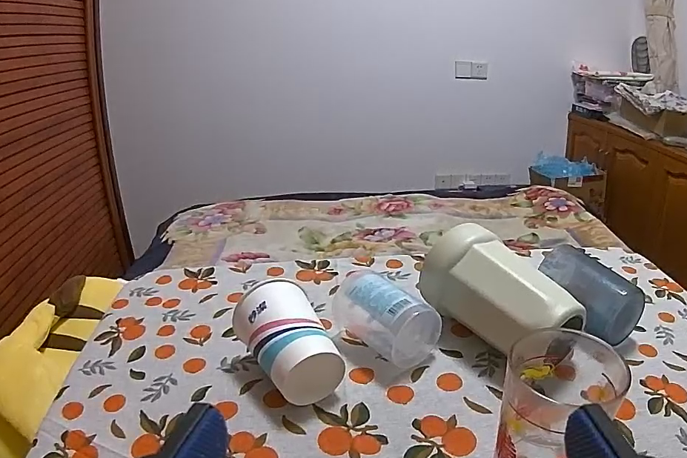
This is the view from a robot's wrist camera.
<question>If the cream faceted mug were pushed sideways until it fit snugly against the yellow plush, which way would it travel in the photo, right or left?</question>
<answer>Left.</answer>
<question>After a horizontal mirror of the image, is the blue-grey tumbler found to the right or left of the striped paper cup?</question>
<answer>Left.</answer>
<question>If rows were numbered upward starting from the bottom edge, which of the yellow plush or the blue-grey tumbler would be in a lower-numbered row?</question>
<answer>The yellow plush.</answer>
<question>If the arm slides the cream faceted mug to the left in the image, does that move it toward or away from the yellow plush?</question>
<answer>Toward.</answer>
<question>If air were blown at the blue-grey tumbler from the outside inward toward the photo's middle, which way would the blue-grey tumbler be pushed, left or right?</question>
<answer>Left.</answer>
